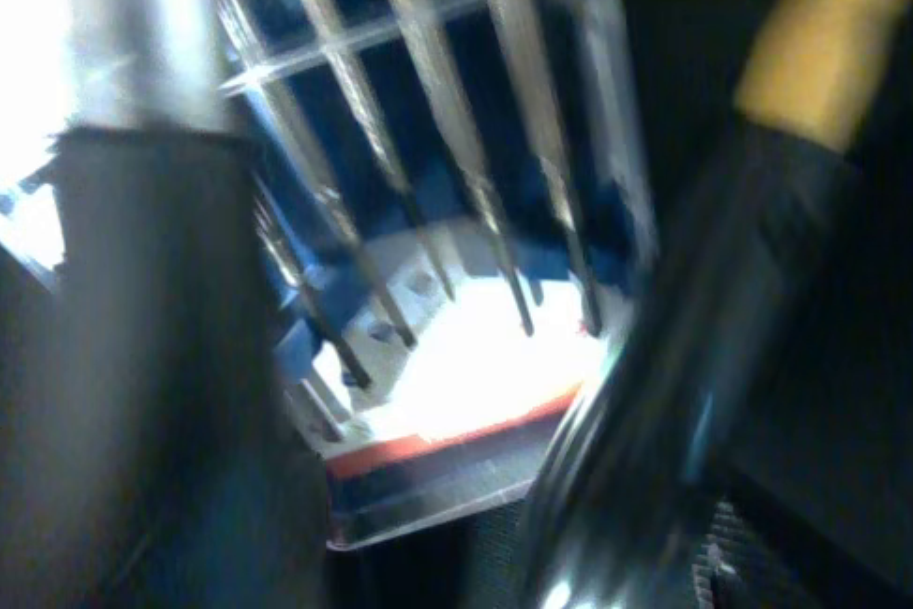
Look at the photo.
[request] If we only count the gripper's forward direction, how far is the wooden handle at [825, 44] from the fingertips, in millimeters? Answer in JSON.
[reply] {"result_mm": 11}
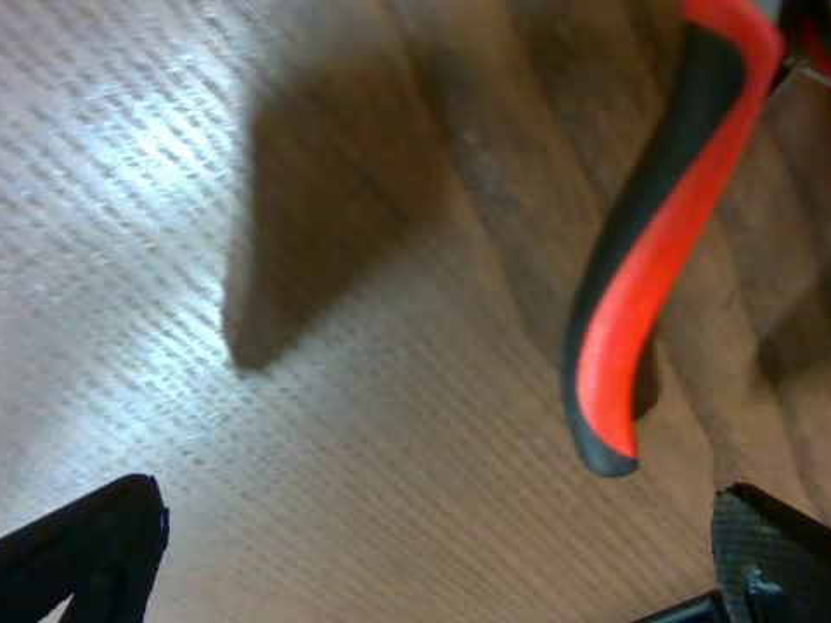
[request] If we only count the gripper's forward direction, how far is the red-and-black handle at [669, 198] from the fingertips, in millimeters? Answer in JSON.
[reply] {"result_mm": 7}
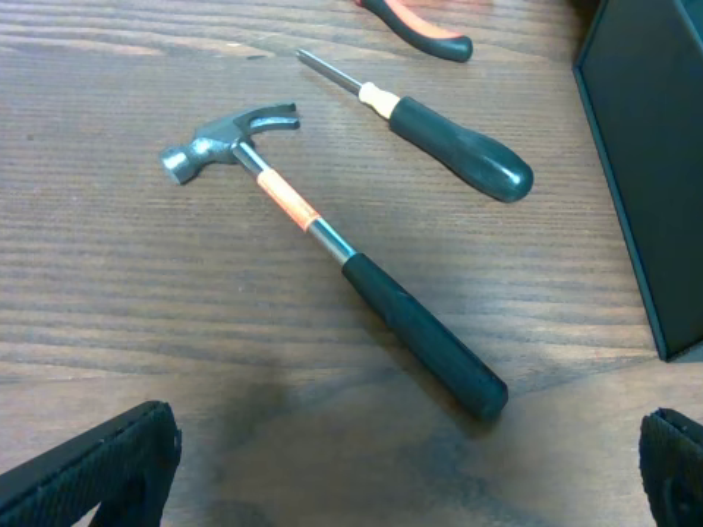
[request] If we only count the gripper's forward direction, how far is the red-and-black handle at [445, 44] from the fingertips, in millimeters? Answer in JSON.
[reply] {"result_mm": 222}
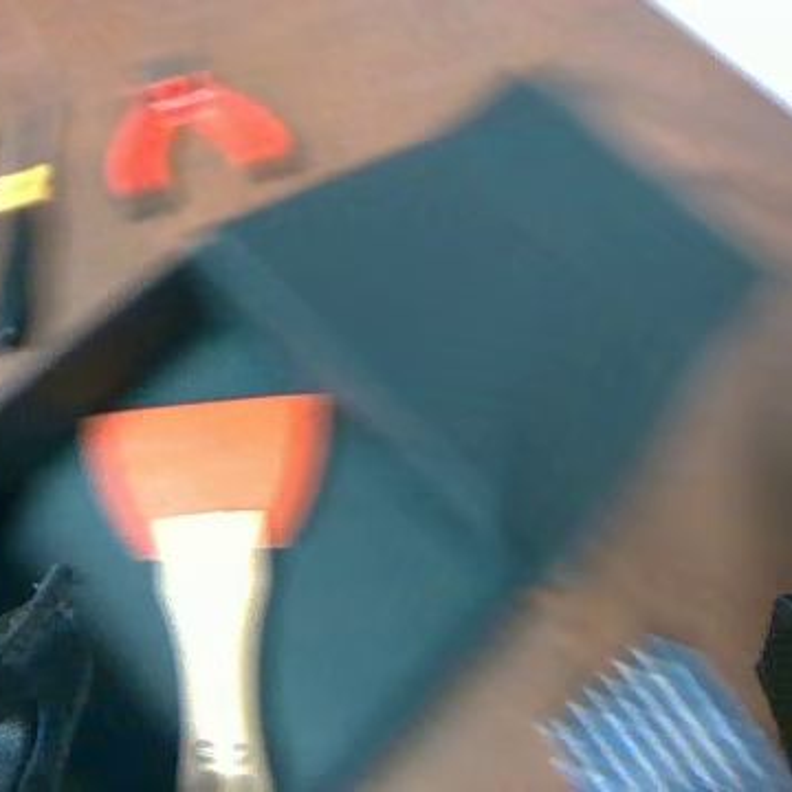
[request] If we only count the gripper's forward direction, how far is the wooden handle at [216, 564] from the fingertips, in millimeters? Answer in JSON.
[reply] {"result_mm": 194}
